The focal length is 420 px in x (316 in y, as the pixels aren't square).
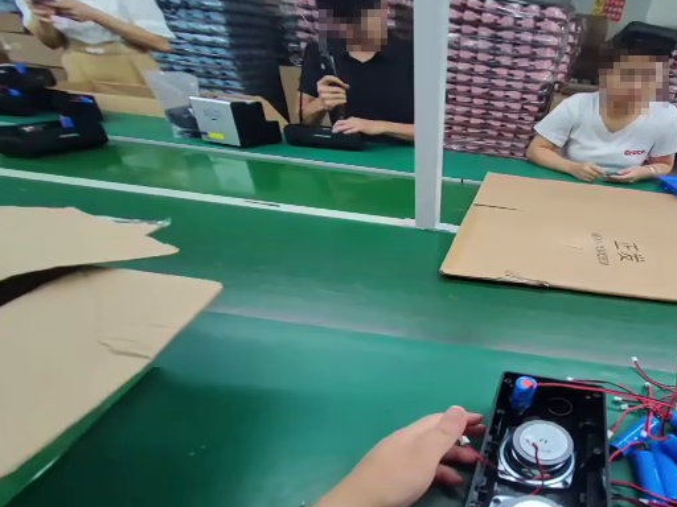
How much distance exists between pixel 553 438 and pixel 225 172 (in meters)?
1.478

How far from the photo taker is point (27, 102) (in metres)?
1.722

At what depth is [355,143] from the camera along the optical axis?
146.4 cm

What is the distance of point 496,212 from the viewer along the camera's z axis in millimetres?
905

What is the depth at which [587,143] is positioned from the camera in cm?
127.2

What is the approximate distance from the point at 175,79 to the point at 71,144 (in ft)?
1.159

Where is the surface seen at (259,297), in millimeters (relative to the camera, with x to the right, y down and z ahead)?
(-94, 79, 605)

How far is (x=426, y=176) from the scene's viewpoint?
773 millimetres

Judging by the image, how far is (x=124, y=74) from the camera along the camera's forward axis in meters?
2.384

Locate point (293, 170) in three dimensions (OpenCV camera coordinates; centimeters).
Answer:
(-11.9, -35.1, 160.9)

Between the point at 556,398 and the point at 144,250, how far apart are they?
400 mm

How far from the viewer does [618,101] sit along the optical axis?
1.098 meters

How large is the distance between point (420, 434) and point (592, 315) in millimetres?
367

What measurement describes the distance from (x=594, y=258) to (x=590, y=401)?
0.440m

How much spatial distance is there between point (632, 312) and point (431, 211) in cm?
44.4

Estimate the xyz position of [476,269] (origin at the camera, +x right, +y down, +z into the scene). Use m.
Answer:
(0.205, 0.027, 0.627)

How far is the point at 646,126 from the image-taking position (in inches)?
43.13

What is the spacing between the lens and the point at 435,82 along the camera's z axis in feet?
2.245
